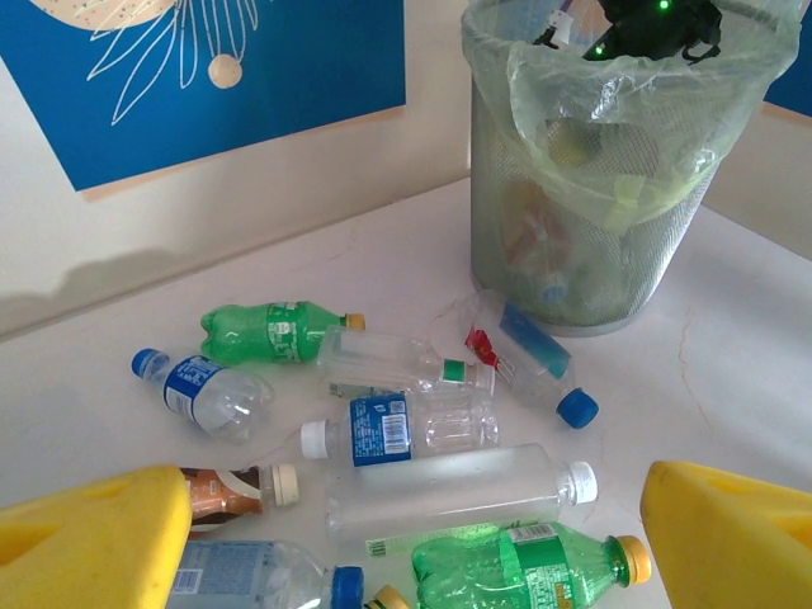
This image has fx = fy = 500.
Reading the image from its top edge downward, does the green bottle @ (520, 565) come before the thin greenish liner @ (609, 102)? no
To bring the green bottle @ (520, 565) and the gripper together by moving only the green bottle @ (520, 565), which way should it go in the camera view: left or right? left
